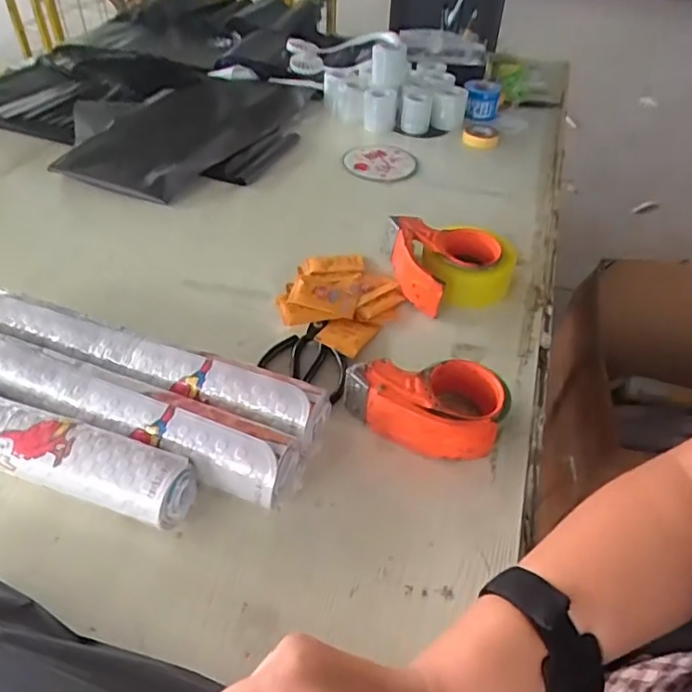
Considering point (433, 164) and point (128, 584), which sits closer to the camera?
point (128, 584)

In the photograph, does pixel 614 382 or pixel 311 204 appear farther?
pixel 614 382

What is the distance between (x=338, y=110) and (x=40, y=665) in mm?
1175

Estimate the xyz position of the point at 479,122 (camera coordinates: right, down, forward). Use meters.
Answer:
(0.283, -0.475, 1.238)

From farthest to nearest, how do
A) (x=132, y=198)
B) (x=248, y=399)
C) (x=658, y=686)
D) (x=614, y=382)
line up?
(x=614, y=382) → (x=132, y=198) → (x=248, y=399) → (x=658, y=686)

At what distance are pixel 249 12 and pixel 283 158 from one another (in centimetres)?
71.7

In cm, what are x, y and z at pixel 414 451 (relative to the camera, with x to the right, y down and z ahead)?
(7.0, 10.8, 59.8)

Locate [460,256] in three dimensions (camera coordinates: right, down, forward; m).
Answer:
(0.160, -0.125, 0.812)

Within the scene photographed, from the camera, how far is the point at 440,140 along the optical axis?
1.187 meters

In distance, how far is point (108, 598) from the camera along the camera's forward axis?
481 millimetres

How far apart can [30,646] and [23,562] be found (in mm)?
123

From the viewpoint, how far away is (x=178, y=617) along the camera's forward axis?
47.3cm

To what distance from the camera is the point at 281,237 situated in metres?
1.013

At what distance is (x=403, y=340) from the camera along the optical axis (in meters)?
0.754

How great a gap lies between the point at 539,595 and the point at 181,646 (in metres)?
0.292

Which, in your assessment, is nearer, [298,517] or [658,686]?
[658,686]

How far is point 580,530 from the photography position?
348 mm

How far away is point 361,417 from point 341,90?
868 mm

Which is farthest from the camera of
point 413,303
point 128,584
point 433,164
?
point 433,164

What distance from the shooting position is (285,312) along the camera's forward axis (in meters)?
0.725

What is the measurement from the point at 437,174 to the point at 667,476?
0.835 m

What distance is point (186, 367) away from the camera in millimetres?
585

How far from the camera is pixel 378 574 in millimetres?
498
